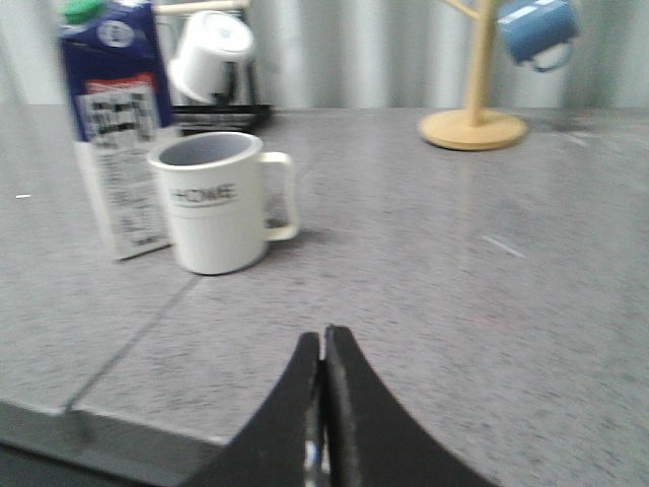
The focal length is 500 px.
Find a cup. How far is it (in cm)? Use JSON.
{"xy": [208, 172], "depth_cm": 36.1}
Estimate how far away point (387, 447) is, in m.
0.069
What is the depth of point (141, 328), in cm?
35.8
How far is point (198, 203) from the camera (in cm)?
37.2
